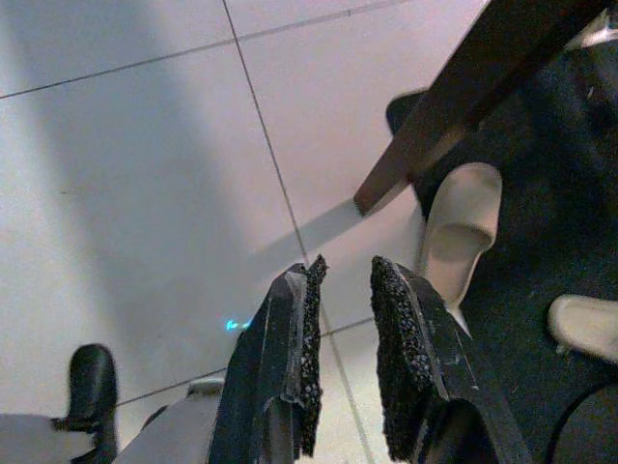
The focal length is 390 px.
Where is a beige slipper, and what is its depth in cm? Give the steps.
Position in the image: (463, 237)
Edge pixels: (427, 226), (492, 245)
Size in the image = √((492 − 427)² + (245 − 226)²) = 68 px
Real size ≈ 10.6 cm
Distance = focal length × real size / size in the image = 390 × 10.6 / 68 = 60.8 cm
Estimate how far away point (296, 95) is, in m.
0.712
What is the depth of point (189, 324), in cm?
64.4
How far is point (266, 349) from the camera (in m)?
0.075
